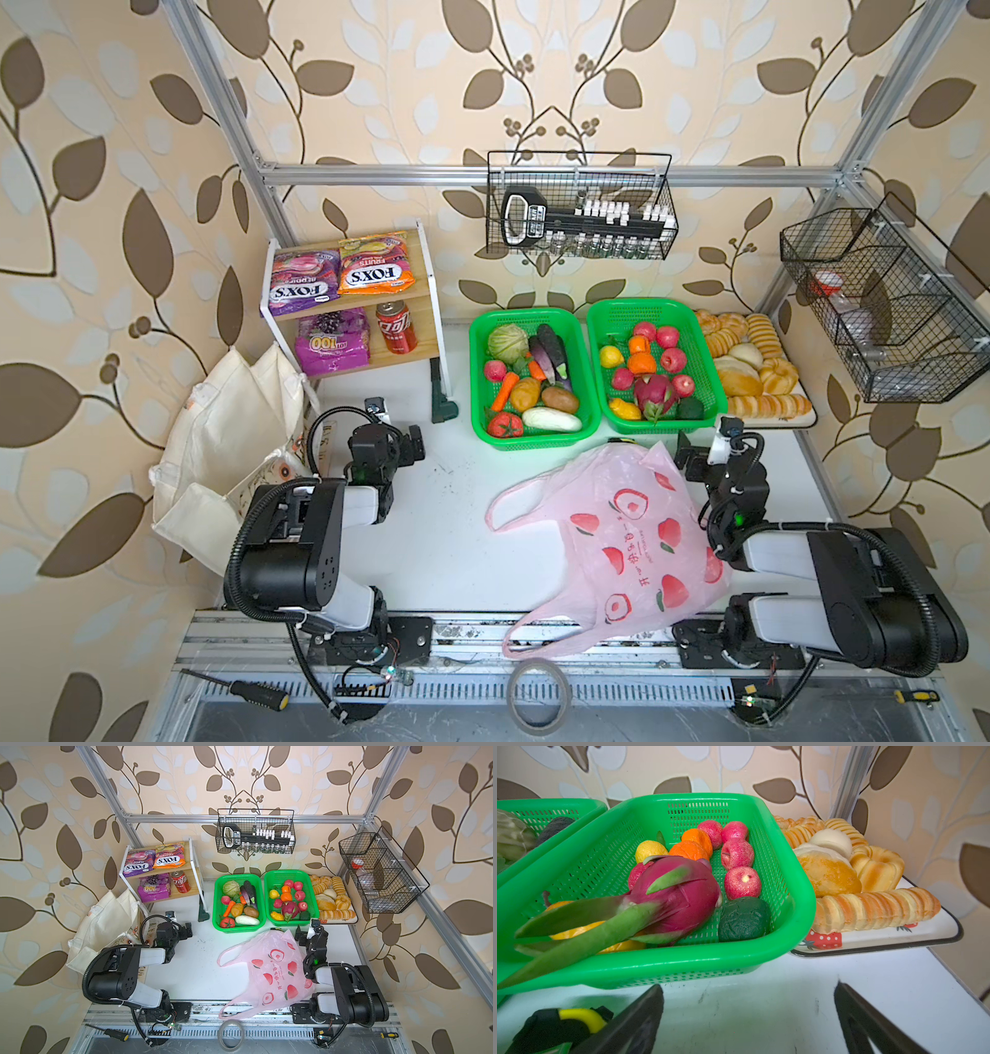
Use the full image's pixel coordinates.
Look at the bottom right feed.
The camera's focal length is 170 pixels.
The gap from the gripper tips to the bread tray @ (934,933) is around 0.282 m.
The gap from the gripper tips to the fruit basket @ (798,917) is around 0.064 m.
